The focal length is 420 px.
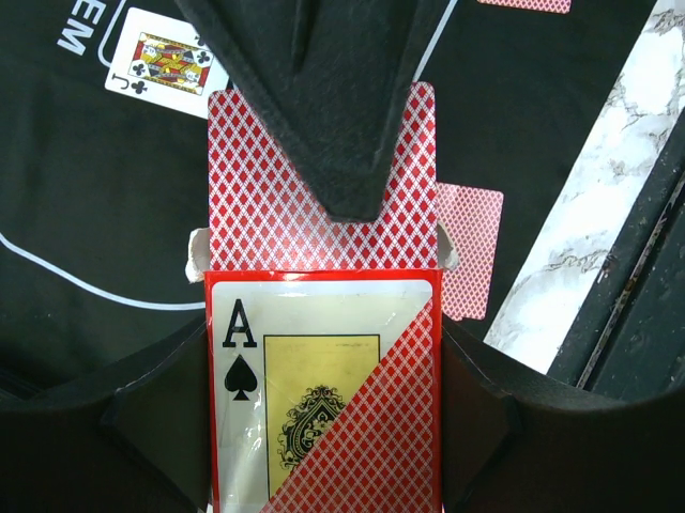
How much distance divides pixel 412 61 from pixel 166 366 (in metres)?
0.081

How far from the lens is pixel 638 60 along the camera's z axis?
0.279 metres

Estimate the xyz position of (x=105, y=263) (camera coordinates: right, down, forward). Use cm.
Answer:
(-17.5, 0.1, 30.2)

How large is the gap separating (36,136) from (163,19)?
0.127 metres

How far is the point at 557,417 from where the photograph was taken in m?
0.051

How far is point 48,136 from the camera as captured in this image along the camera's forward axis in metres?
0.306

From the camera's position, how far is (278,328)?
0.112 meters

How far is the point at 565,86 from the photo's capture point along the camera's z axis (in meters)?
0.282

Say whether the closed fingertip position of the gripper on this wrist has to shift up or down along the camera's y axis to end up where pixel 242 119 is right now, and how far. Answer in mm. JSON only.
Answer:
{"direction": "up", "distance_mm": 58}

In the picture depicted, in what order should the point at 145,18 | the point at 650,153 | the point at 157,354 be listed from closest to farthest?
the point at 157,354 → the point at 650,153 → the point at 145,18

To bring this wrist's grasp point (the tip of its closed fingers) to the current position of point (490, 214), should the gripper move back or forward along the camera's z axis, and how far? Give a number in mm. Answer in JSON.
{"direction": "forward", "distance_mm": 135}

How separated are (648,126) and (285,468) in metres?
0.312

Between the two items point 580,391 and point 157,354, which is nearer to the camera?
point 580,391

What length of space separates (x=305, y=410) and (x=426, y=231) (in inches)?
2.28

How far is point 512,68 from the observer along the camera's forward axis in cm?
28.4

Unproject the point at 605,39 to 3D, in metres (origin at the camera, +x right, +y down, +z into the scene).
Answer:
(0.176, -0.151, 0.281)

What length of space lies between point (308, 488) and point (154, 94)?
292 mm

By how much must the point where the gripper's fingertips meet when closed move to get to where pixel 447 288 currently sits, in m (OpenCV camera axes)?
(0.076, -0.001, 0.137)

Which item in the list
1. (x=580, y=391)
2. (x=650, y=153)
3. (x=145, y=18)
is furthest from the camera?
(x=145, y=18)

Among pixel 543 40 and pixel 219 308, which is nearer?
pixel 219 308

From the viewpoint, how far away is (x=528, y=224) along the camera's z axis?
0.928 ft

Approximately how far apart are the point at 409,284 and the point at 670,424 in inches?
2.91

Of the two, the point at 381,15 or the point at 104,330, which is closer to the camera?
the point at 381,15

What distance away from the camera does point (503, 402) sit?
0.224 feet

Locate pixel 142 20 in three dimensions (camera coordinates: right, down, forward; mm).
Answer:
(-148, -176, 302)

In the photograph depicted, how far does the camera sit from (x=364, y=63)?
0.081 metres

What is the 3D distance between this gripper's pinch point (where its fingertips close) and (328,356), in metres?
0.038
